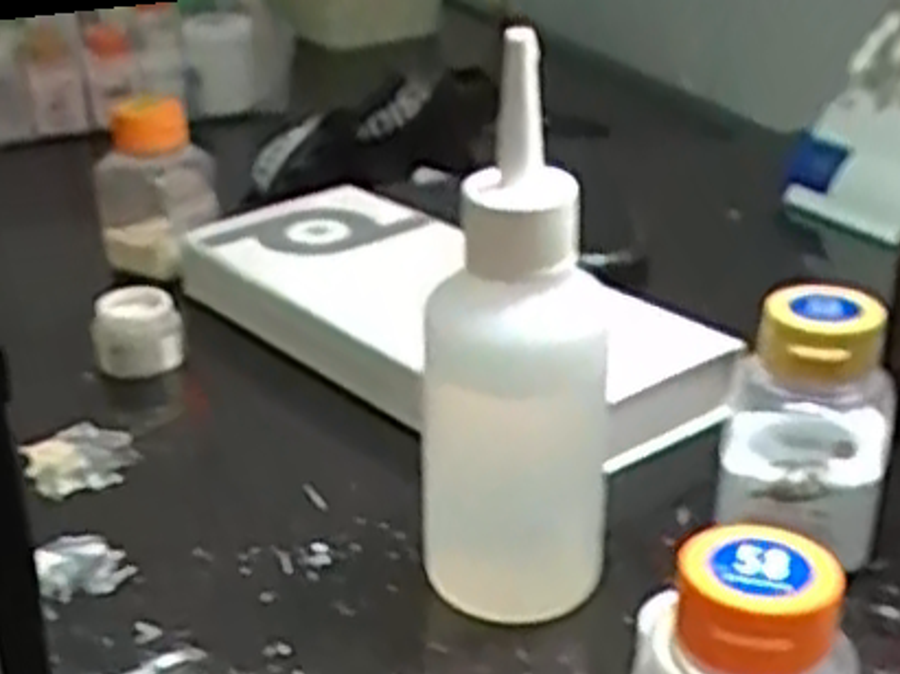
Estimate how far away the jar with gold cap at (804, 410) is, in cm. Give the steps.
Endpoints: (837, 283), (789, 529)
Real size ≈ 6.7 cm
Size in the image = √((837 - 789)² + (529 - 283)²) = 251 px
Focal length ≈ 1310 px
Depth = focal length · real size / size in the image = 1310 · 6.7 / 251 = 35.0 cm
